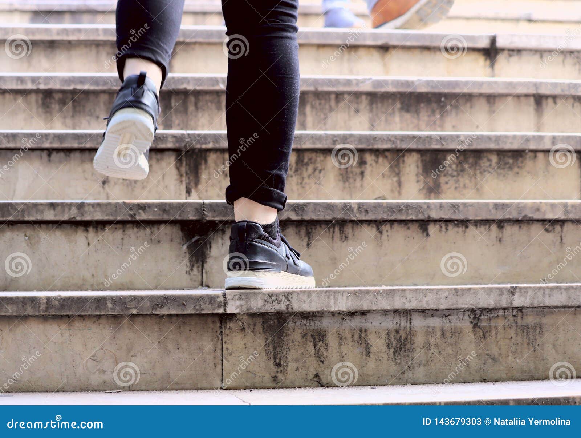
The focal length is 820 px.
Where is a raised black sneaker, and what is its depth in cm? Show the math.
Pixel: (129, 129)
Edges: (117, 177), (144, 71)
Size in pixels = sqrt((144 - 117)^2 + (177 - 71)^2) = 109 px
Actual size ≈ 16.7 cm
Depth = focal length * actual size / size in pixels = 820 * 16.7 / 109 = 125.6 cm
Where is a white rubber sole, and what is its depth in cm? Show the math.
Pixel: (268, 281)
Edges: (225, 281), (313, 281)
Size in pixels = 313 - 225 = 88 px
Actual size ≈ 15.2 cm
Depth = focal length * actual size / size in pixels = 820 * 15.2 / 88 = 141.6 cm
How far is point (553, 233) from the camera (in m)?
1.668
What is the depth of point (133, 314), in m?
1.385
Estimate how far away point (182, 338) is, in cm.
139.2
